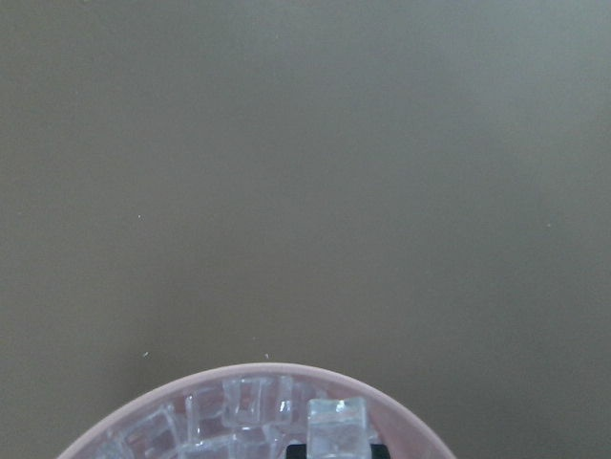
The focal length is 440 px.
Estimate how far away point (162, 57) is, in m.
0.283
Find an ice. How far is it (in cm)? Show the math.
Position in the image: (338, 432)
Opposite edges: (307, 427), (368, 427)
Size in pixels = 368 - 307 = 61 px
Physical size ~ 2.0 cm
Depth = focal length * physical size / size in pixels = 440 * 2.0 / 61 = 14.4 cm
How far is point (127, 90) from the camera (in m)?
0.275
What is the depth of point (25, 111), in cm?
26.2
